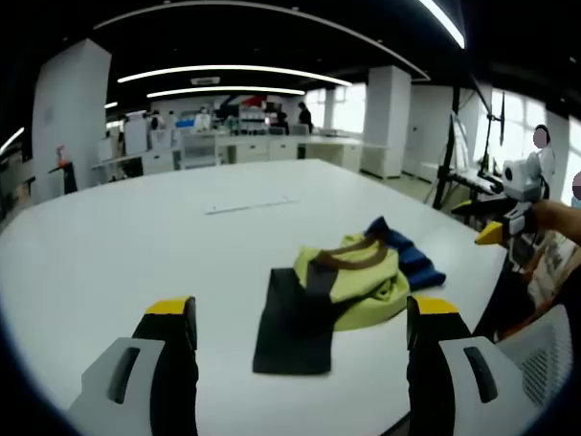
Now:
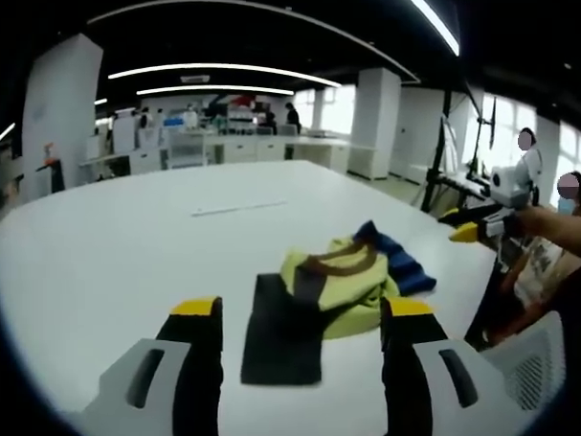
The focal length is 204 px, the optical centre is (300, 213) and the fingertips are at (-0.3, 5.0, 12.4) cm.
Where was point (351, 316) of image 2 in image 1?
[362, 309]
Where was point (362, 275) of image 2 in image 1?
[372, 269]
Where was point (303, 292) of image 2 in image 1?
[315, 285]
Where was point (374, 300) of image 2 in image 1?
[385, 294]
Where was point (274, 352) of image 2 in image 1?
[285, 343]
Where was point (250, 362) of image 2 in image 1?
[262, 353]
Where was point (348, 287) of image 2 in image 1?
[359, 281]
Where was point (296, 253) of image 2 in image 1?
[308, 249]
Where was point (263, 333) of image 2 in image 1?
[275, 325]
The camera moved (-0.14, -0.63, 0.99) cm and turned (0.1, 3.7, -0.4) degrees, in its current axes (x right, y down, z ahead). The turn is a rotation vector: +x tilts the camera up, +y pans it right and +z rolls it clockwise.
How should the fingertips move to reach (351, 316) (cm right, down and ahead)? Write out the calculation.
Match in image 1: (362, 309)
Lens distortion: too large to triangulate
Estimated depth ≈ 23.3 cm
Right of the camera ≈ 6.7 cm
Down from the camera ≈ 13.4 cm
Offset = (right, down, depth) − fingertips = (6.7, 13.4, 23.3) − (-0.3, 5.0, 12.4) = (7.0, 8.4, 10.9) cm
Between the fingers? no
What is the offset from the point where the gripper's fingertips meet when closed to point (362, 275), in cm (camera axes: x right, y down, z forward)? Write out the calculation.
Match in image 1: (372, 269)
Lens distortion: small
Corrected for the turn = (372, 269) rotated by (-0.1, -3.7, 0.4) degrees = (357, 269)
Shift in y = 269 − 275 = -6 px, too small to triangulate
Estimated depth ≈ 28.5 cm
Right of the camera ≈ 9.3 cm
Down from the camera ≈ 9.4 cm
Offset = (right, down, depth) − fingertips = (9.3, 9.4, 28.5) − (-0.3, 5.0, 12.4) = (9.6, 4.4, 16.1) cm
Between the fingers? no
